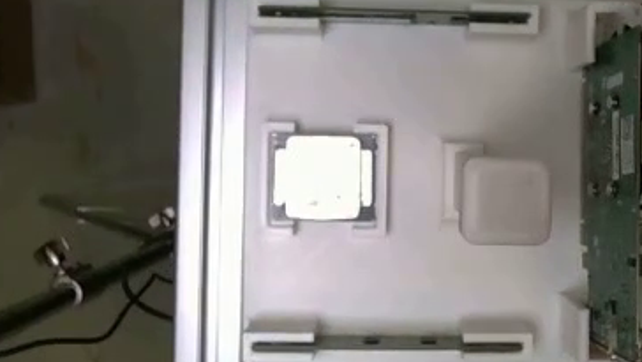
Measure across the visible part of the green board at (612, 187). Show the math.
Real size ≈ 14.5 cm
Endpoints: (612, 38), (614, 354)
Size in pixels = √((614 − 612)² + (354 − 38)²) = 316 px
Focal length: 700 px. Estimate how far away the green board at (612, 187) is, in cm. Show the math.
Depth = focal length × real size / size in pixels = 700 × 14.5 / 316 = 32.1 cm
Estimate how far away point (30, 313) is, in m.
0.461
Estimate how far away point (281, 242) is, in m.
0.360
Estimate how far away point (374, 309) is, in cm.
36.1
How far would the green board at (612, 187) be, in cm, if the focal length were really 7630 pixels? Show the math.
Depth = focal length × real size / size in pixels = 7630 × 14.5 / 316 = 350.1 cm
